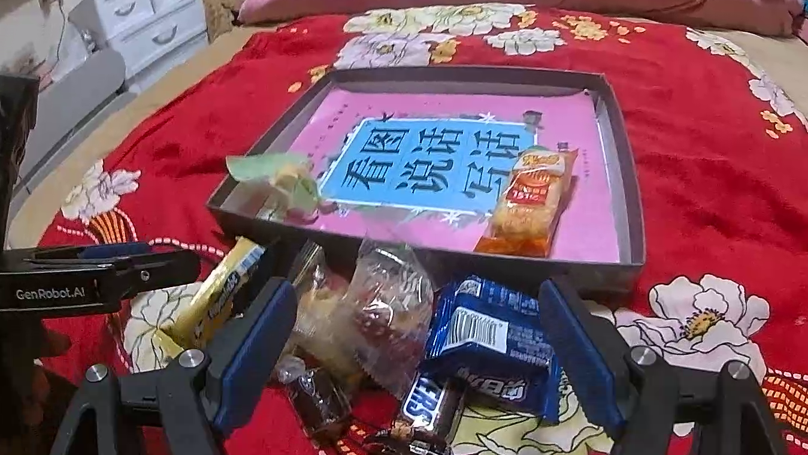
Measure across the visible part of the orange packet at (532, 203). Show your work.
Real span ≈ 3.8 cm
Opposite edges: (503, 192), (561, 214)
Apparent span = √((561 - 503)² + (214 - 192)²) = 62 px
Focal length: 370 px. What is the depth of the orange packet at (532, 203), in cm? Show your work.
Depth = focal length · real span / apparent span = 370 · 3.8 / 62 = 22.7 cm
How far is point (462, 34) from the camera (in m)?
0.50
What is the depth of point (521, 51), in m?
0.41
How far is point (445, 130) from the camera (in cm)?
33.0
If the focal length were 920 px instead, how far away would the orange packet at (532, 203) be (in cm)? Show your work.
Depth = focal length · real span / apparent span = 920 · 3.8 / 62 = 56.4 cm
